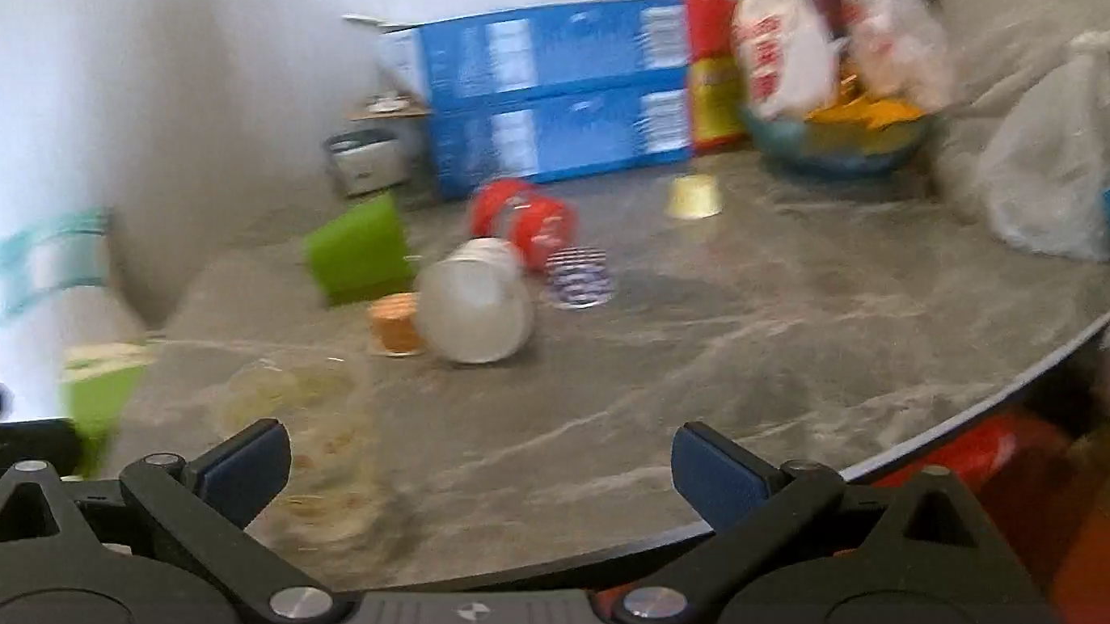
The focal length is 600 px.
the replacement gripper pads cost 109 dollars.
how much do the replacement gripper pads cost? they cost 109 dollars.
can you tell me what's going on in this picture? a two-fingered gripper is over a grey marbled table with cups and other small items scattered on it, plus boxes and bags towards the back.
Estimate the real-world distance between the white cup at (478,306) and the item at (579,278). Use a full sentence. Taking depth into account, the white cup at (478,306) and the item at (579,278) are 9.1 cm apart.
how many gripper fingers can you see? two fingers
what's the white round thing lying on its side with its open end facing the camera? it looks like a white cup tipped over on its side.
